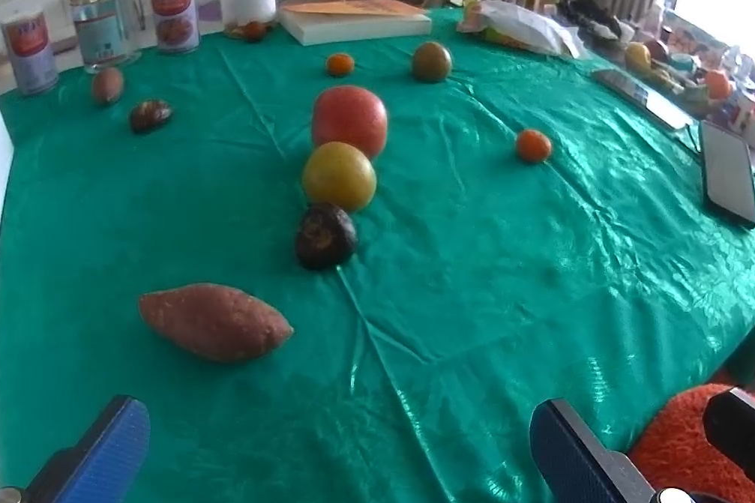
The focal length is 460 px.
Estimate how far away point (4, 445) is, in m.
0.204
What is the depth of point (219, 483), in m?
0.205
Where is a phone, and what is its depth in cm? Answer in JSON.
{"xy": [729, 174], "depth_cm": 38.4}
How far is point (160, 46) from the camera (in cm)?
57.1
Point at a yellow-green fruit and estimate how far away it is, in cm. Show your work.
Position in the image: (340, 176)
Endpoints: (303, 167), (376, 184)
Apparent size = sqrt((376 - 303)**2 + (184 - 167)**2) = 75 px
Actual size ~ 5.2 cm
Depth = focal length * actual size / apparent size = 460 * 5.2 / 75 = 31.9 cm
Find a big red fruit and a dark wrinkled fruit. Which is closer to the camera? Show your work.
Big red fruit: at (349, 121), depth ~ 33.9 cm
Dark wrinkled fruit: at (326, 238), depth ~ 29.2 cm
Compare the depths: 29.2 < 33.9
Closer: dark wrinkled fruit
